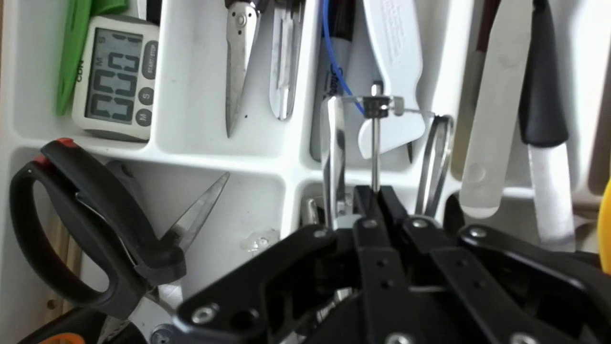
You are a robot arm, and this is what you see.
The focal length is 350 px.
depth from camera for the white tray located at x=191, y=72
Around 25.4 cm.
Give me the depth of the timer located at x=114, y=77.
Around 24.8 cm.
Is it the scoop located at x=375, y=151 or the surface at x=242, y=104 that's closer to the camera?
The scoop located at x=375, y=151.
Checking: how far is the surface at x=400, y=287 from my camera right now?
Around 8.8 cm.
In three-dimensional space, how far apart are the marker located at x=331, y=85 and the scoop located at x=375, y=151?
Around 8.9 cm.
